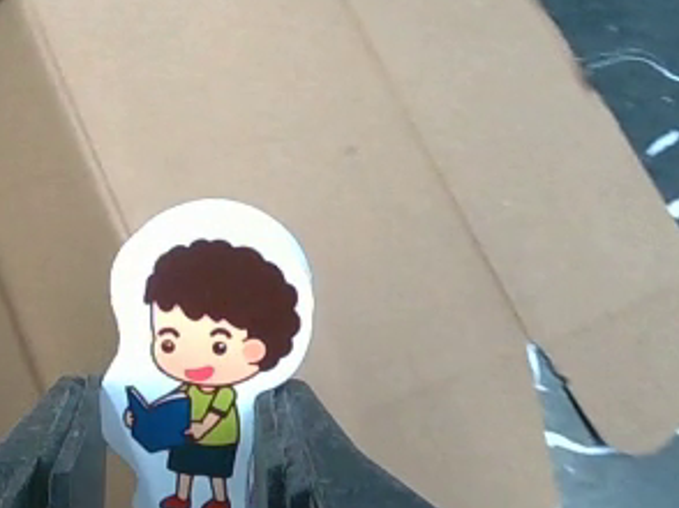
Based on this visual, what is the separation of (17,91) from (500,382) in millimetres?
181

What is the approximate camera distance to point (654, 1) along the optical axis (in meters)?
0.281

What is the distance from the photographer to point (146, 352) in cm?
13.2

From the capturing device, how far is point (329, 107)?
28.5 centimetres

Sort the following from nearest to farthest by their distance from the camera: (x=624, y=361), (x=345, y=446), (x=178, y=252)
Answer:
(x=345, y=446)
(x=178, y=252)
(x=624, y=361)

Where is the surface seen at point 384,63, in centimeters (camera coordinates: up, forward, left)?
(5.8, 28.6, -1.3)

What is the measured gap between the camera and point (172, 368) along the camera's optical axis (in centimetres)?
13.2

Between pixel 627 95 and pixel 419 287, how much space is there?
82 millimetres

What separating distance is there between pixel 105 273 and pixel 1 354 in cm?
4.1

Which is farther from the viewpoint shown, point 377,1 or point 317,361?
point 377,1

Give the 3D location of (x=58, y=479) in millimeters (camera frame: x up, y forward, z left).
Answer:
(-24, 94, 30)

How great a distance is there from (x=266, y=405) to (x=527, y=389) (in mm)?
149

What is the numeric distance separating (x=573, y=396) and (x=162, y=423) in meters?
0.158

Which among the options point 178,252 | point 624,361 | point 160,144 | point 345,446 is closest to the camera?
point 345,446

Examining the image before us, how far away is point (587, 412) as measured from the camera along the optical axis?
259 mm

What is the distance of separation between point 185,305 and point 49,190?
6.89 inches

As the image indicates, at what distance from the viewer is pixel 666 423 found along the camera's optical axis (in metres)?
0.257

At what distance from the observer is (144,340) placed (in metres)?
0.132

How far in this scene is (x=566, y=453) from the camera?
0.258 meters

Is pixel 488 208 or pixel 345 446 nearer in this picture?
pixel 345 446

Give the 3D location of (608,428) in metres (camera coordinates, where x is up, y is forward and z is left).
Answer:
(-0.048, 0.258, -0.073)

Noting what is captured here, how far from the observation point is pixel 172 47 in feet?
0.965

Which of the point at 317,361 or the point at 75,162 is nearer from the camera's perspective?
the point at 317,361
